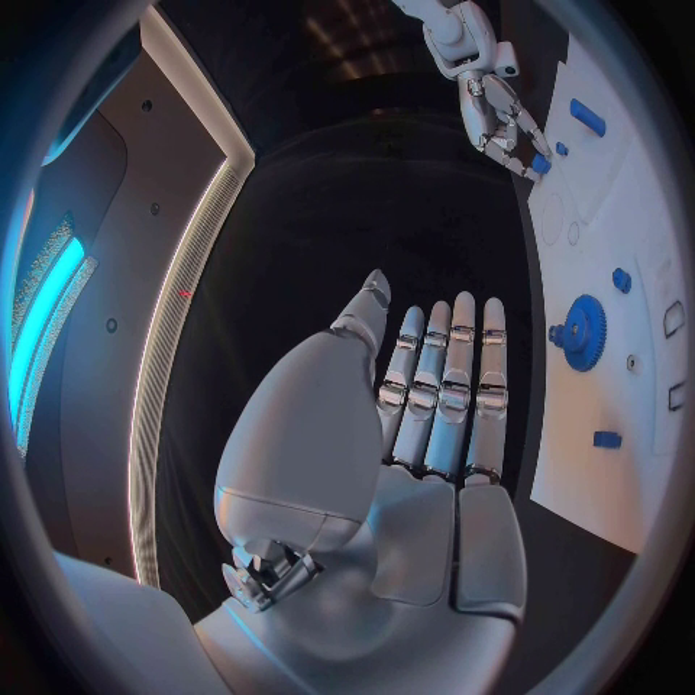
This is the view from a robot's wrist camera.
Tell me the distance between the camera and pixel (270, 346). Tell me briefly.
Looking through the camera, pixel (270, 346) is about 0.690 m away.
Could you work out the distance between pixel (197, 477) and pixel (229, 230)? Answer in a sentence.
Taking depth into account, pixel (197, 477) and pixel (229, 230) are 1.192 m apart.
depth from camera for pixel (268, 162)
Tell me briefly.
The z-distance from the camera to pixel (268, 162) is 1.202 m.
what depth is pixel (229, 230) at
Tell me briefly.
The photo places pixel (229, 230) at a depth of 1.103 m.
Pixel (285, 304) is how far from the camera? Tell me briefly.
Looking through the camera, pixel (285, 304) is about 0.711 m away.
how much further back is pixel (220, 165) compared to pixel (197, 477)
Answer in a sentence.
Relative to the camera, pixel (220, 165) is deeper than pixel (197, 477) by 0.457 m.
